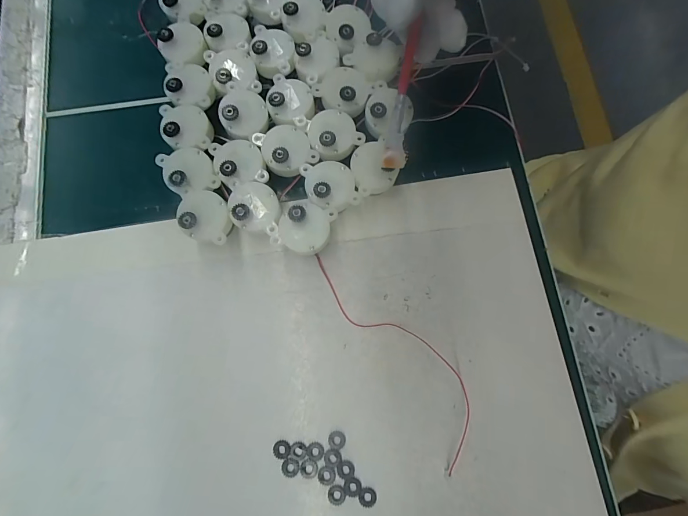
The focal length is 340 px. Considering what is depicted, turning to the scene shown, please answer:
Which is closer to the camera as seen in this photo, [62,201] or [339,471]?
[339,471]

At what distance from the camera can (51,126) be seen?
259 mm

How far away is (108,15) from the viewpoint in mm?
279

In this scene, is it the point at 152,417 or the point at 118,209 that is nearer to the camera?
the point at 152,417

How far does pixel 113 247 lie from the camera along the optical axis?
0.784 ft

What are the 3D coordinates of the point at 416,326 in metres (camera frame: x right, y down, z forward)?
(0.048, 0.045, 0.224)

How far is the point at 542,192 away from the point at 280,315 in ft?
1.08

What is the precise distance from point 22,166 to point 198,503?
266 millimetres

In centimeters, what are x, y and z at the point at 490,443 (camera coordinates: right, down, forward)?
(8.9, 11.3, 20.7)

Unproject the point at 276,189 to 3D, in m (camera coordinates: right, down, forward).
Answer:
(-0.044, -0.045, 0.222)

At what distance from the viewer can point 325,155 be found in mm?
226

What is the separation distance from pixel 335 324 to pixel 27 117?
11.09 inches

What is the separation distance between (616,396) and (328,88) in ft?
0.95

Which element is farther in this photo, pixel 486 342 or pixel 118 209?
pixel 118 209

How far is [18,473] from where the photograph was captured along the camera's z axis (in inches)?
8.17

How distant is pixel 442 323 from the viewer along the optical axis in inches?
8.77

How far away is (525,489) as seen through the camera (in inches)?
7.97

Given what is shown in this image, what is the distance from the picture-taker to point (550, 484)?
7.99 inches

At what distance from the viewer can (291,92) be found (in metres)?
0.23

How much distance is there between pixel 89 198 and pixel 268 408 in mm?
196

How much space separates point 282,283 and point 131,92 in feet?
0.64
